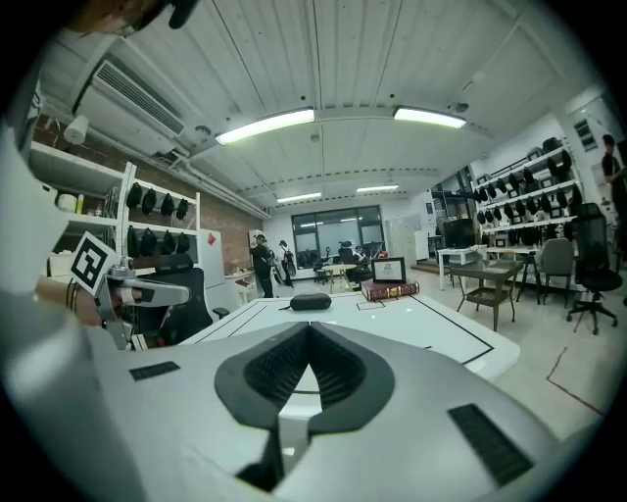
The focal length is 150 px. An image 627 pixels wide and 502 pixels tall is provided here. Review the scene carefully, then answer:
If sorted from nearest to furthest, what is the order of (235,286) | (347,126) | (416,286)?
(416,286) → (347,126) → (235,286)

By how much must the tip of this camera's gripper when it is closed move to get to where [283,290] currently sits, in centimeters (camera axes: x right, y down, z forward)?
(-80.7, 108.8, 380.0)

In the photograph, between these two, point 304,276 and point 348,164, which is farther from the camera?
point 304,276

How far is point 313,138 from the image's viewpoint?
214.6 cm

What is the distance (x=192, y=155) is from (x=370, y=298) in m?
2.895

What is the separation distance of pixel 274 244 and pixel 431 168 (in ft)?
16.867

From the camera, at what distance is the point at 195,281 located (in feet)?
3.759

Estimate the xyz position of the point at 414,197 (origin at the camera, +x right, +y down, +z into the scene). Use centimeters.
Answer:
(362.1, -183.4, 452.8)

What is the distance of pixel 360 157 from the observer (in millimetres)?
2808

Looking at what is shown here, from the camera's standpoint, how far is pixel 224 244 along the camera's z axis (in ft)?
10.307

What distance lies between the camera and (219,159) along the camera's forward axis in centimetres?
222.0

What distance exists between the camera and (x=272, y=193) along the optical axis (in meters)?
4.022

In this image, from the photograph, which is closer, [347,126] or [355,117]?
[355,117]

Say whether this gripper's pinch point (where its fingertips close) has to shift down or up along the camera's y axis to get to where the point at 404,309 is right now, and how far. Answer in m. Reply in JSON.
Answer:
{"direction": "down", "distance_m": 0.148}

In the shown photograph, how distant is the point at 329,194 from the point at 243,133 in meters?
3.258

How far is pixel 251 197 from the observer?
3959 millimetres

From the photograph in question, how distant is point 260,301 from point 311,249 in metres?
3.864

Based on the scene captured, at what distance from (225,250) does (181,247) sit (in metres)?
1.923

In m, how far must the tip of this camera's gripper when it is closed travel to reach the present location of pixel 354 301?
0.534

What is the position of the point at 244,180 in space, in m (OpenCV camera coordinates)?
(-1.668, -1.645, 3.207)

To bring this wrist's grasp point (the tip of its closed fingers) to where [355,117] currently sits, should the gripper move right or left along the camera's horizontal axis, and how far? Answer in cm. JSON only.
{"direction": "right", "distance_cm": 55.0}

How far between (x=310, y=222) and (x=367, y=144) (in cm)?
271.9

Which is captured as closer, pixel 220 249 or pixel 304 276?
pixel 220 249

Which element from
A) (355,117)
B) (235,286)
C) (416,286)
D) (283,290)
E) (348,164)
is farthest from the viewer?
(283,290)

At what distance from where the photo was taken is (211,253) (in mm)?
1935

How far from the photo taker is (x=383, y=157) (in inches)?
110.13

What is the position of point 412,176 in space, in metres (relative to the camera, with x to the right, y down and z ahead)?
(2.671, -1.933, 3.308)
